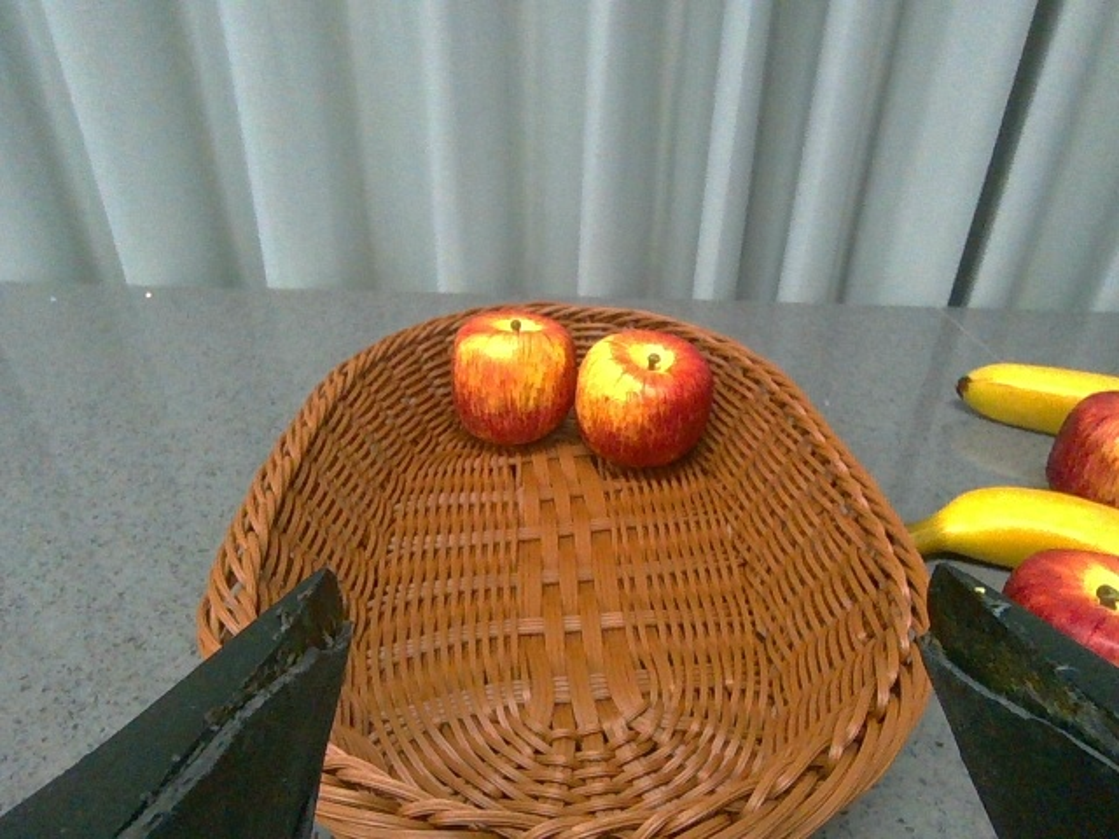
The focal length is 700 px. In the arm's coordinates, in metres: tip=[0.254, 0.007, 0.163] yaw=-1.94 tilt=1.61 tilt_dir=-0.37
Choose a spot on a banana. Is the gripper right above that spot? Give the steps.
Banana: pixel (1032, 397)
Where the gripper would land: below the picture
Error right in the picture ≈ 0.293 m
Error up in the picture ≈ 0.314 m
Picture right, in the arm's axes = (cos(yaw), sin(yaw)) = (cos(-1.94), sin(-1.94)) = (-0.361, -0.933)
Picture up, in the arm's axes = (-sin(yaw), cos(yaw)) = (0.933, -0.361)
Move = error right × picture right + error up × picture up = 0.293 × (-0.361, -0.933) + 0.314 × (0.933, -0.361) = (0.187, -0.387) m
Target = tip + move = (0.254, 0.007) + (0.187, -0.387) = (0.441, -0.380) m
Length of the move = √(0.187² + (-0.387)²) = 0.430 m
Lined up (within 0.02 m)? 0.430 ≥ 0.02, so no
